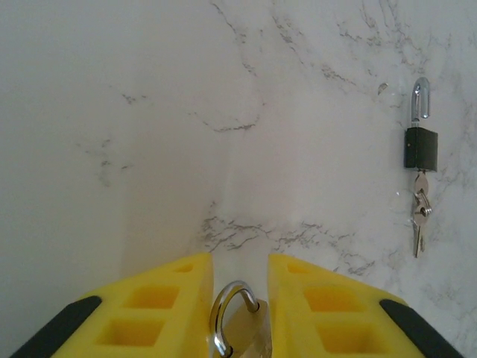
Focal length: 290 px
If the two objects switched spots, which would shift right in the camera's view, the brass padlock at (247,332) or the black-bodied padlock at (419,139)?
=> The brass padlock.
Rebuilding this photo as paper cutout layers, should the black-bodied padlock at (419,139) be placed in front of the brass padlock at (247,332)?
=> No.
Seen from behind a backlit sign showing this photo, does the black-bodied padlock at (419,139) appear to the right or left of the brass padlock at (247,332)?
=> Left.
